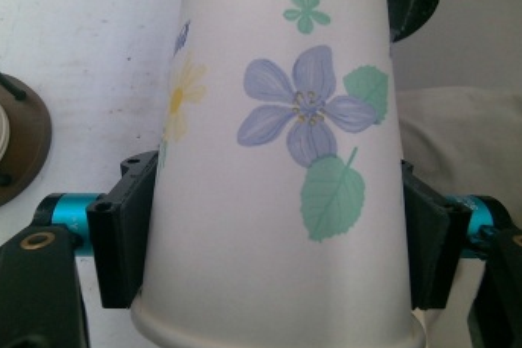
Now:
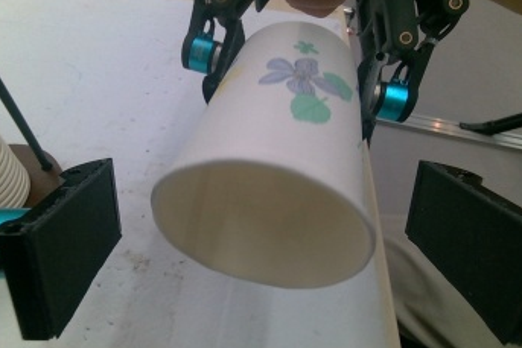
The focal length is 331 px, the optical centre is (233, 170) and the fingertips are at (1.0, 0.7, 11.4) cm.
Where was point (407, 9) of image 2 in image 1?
out of view
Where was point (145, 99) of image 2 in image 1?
out of view
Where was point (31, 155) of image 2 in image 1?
out of view
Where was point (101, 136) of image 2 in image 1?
[72, 46]
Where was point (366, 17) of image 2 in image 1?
out of view
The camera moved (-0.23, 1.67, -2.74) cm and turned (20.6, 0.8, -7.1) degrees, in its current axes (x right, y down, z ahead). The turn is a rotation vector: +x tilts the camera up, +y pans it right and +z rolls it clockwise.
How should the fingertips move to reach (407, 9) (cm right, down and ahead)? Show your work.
Same point in image 1: out of view, so can't triangulate
Estimated depth: about 13.0 cm
Right of the camera = (x - centre x) * depth / focal length = (407 - 233) * 13.0 / 331 = 6.8 cm
Down from the camera = (y - centre y) * depth / focal length = (9 - 170) * 13.0 / 331 = -6.3 cm
Offset = (right, down, depth) - fingertips = (6.8, -6.3, 13.0) - (1.0, 0.7, 11.4) = (5.8, -7.0, 1.6) cm
Between the fingers? no
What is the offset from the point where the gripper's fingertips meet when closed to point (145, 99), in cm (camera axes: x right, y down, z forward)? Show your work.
Same point in image 1: out of view, so can't triangulate
Estimated depth: about 34.8 cm
Right of the camera = (x - centre x) * depth / focal length = (145 - 233) * 34.8 / 331 = -9.3 cm
Down from the camera = (y - centre y) * depth / focal length = (99 - 170) * 34.8 / 331 = -7.5 cm
Offset = (right, down, depth) - fingertips = (-9.3, -7.5, 34.8) - (1.0, 0.7, 11.4) = (-10.3, -8.2, 23.4) cm
Between the fingers? no
